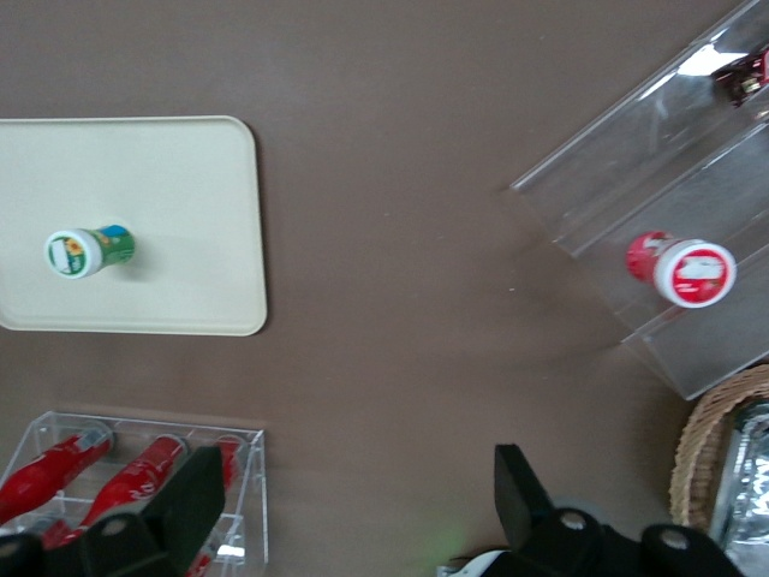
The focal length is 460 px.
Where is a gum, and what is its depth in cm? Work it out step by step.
Location: (85, 249)
Edge pixels: (87, 230), (93, 273)
Size in the image = √((93 − 87)² + (273 − 230)²) = 43 px
Physical size ≈ 4.8 cm
Depth = focal length × physical size ÷ size in the image = 460 × 4.8 ÷ 43 = 51.3 cm
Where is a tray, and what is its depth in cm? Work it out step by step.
Location: (182, 179)
Edge pixels: (133, 118), (133, 333)
Size in the image = 333 − 118 = 215 px
Physical size ≈ 27.3 cm
Depth = focal length × physical size ÷ size in the image = 460 × 27.3 ÷ 215 = 58.4 cm
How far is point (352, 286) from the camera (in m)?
0.58
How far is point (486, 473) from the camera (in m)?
0.63
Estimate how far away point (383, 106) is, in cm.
52.0
